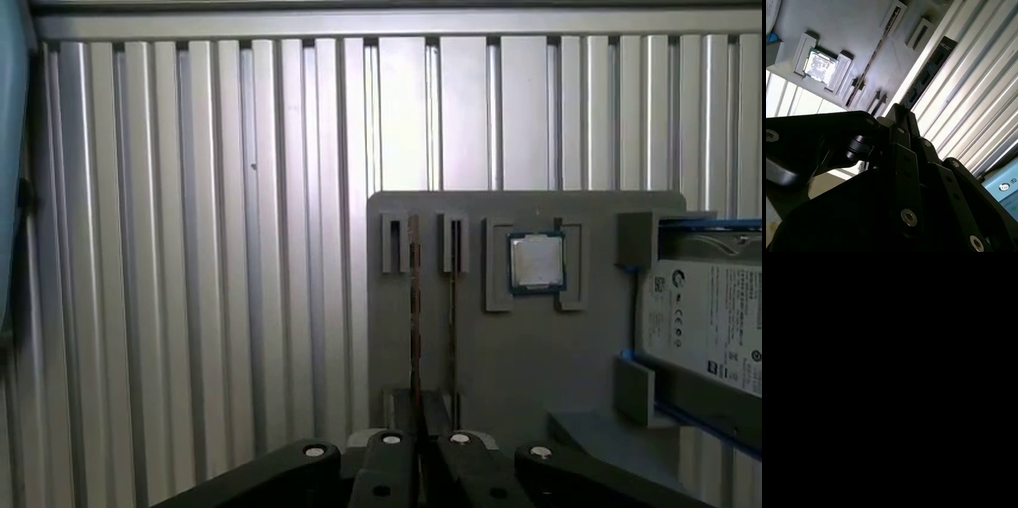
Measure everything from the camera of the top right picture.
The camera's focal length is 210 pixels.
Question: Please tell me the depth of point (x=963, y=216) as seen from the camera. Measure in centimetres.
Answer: 7.0 centimetres

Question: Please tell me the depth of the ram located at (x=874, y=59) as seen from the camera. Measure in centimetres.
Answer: 26.8 centimetres

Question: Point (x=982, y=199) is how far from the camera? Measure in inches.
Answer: 3.7 inches

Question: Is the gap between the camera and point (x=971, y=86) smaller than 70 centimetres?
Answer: Yes

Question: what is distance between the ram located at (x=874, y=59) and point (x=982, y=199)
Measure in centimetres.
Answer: 22.0 centimetres

